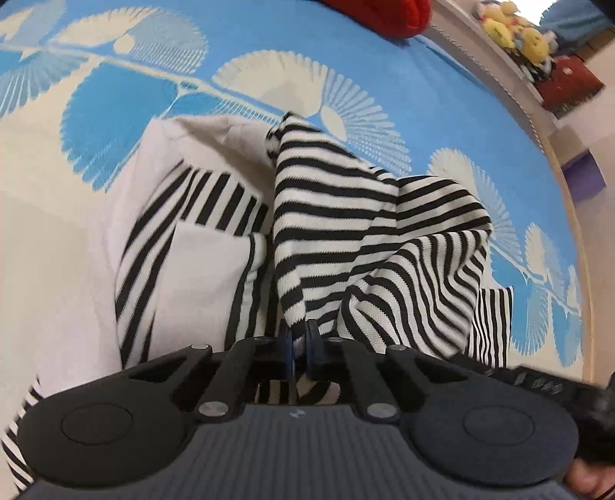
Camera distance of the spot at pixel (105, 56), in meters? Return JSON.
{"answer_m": 0.214}
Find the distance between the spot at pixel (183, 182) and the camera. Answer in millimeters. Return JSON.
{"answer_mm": 210}
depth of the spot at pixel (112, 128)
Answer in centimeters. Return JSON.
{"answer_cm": 19.9}
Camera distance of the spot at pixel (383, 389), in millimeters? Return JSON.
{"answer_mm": 68}
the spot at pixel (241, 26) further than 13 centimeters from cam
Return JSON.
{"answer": true}
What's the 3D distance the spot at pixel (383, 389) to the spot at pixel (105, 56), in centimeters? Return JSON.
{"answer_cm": 40.3}
